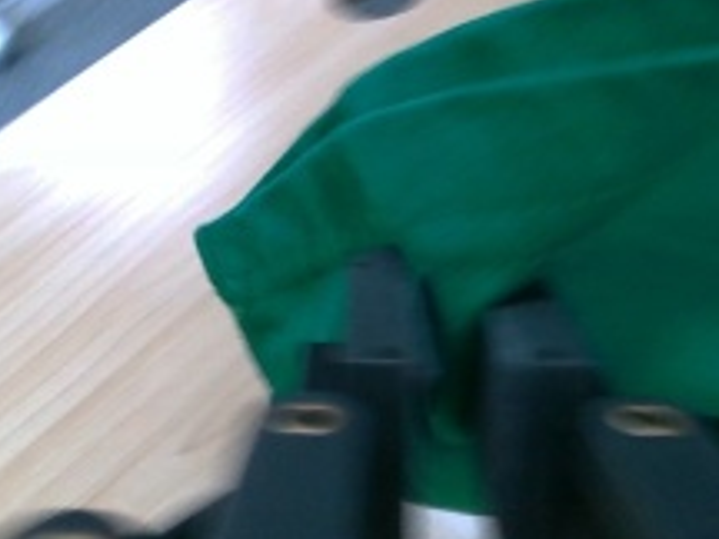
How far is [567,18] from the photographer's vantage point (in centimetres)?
12.1

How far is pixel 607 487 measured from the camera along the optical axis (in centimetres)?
6.5

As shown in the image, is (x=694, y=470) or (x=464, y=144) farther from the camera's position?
(x=464, y=144)

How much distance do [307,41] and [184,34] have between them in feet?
0.231

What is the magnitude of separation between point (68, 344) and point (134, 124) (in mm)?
118

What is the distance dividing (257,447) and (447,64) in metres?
0.075

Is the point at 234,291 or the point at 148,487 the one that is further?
the point at 148,487

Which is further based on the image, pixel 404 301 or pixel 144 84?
pixel 144 84

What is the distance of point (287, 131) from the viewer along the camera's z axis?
33.8cm

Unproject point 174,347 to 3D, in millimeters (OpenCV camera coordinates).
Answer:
(-73, 31, 289)

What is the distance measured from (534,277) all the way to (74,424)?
0.754 feet

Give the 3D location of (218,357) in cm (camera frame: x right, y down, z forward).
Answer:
(-5.5, 3.4, 28.4)

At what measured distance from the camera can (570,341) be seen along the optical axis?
83 millimetres

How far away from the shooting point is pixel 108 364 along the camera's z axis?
0.956 feet

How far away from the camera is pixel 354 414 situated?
0.239 feet

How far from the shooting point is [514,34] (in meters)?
0.119

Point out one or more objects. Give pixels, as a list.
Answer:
- bunched cloth [667, 148]

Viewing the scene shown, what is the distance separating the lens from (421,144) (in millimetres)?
101
